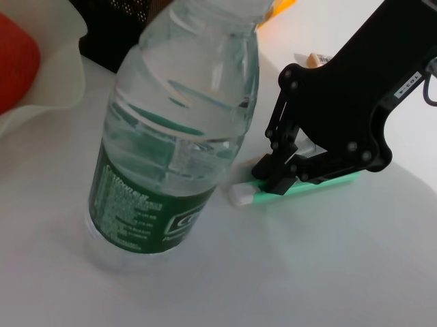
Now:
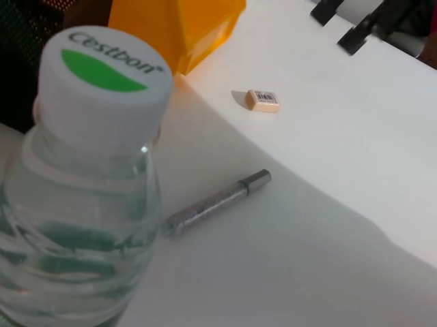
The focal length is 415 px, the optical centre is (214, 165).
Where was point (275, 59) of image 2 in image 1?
[337, 29]
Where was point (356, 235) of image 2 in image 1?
[409, 193]
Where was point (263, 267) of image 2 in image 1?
[319, 208]
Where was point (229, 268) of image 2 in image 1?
[287, 204]
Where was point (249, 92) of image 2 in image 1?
[311, 55]
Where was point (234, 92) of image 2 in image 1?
[296, 55]
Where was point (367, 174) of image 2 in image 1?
[424, 142]
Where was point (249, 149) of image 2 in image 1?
hidden
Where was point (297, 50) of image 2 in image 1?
[359, 23]
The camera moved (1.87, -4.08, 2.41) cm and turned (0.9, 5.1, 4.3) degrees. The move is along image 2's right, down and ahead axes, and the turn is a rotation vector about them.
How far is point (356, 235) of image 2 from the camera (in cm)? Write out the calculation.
Match in image 1: (409, 193)
Lens distortion: small
Corrected for the turn = (409, 193) rotated by (-0.9, -5.1, -4.3) degrees = (367, 186)
Parallax in y = 186 - 235 = -49 px
Pixels from centre = 186 - 165 = 21 px
Depth = (focal length × move down - pixels from centre × move ahead) / parallax = (415 × (-4.08) - 21 × 2.41) / (-49) = (-1693.2 - 50.61) / (-49) = -1743.81 / (-49) = 35.6 cm
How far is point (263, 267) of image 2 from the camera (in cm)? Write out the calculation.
Match in image 1: (319, 208)
Lens distortion: small
Corrected for the turn = (319, 208) rotated by (-0.9, -5.1, -4.3) degrees = (284, 207)
Parallax in y = 207 - 267 = -60 px
Pixels from centre = 207 - 165 = 42 px
Depth = (focal length × move down - pixels from centre × move ahead) / parallax = (415 × (-4.08) - 42 × 2.41) / (-60) = (-1693.2 - 101.22) / (-60) = -1794.42 / (-60) = 29.9 cm
